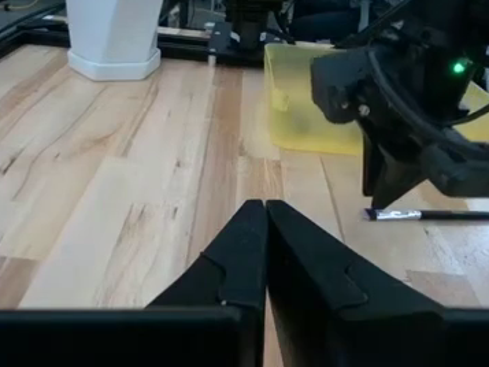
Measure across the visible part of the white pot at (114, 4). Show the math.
Physical size ≈ 11.9 cm
Edges: (69, 21), (158, 21)
Size in pixels = 158 − 69 = 89 px
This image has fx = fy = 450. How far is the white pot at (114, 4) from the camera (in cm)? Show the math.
Depth = focal length × physical size ÷ size in pixels = 450 × 11.9 ÷ 89 = 60.2 cm
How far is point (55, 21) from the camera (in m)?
0.783
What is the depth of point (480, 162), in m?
0.259
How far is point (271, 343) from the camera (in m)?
0.269
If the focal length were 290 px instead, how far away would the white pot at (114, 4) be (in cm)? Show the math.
Depth = focal length × physical size ÷ size in pixels = 290 × 11.9 ÷ 89 = 38.8 cm
